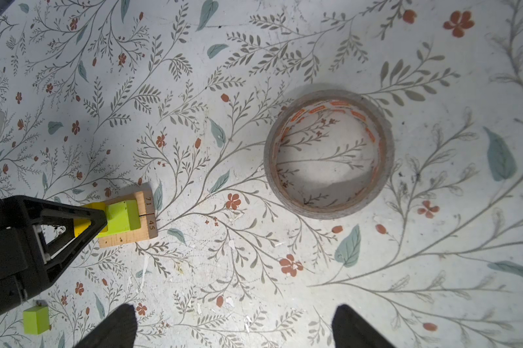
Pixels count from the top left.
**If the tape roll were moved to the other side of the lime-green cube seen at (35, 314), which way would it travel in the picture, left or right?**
left

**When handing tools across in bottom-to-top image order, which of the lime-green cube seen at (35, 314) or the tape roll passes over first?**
the lime-green cube

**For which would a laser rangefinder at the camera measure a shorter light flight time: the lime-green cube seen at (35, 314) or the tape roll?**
the tape roll

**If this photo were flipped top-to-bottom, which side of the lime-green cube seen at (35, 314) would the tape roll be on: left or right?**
right

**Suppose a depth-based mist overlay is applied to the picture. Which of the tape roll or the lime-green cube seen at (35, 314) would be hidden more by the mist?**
the lime-green cube

